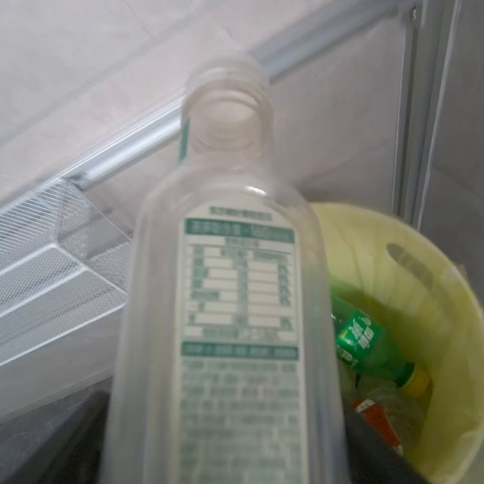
Input: Suppose a check flags an error unless the green bottle at x=367, y=350 sits right of the gripper from the camera's view. Would the check pass? Format: JSON
Output: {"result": "yes"}
Input: Suppose a robot drags the green bottle at x=367, y=350 a little to the left. Relative to the image, is that away from the centre or toward the centre? Format: JSON
Output: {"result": "toward the centre"}
